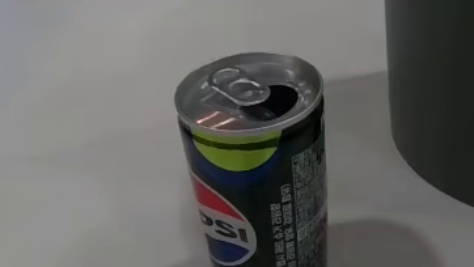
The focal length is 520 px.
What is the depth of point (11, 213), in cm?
30.7
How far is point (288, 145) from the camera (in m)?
0.17
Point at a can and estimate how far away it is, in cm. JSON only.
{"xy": [254, 147], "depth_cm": 16.9}
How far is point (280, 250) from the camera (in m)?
0.20
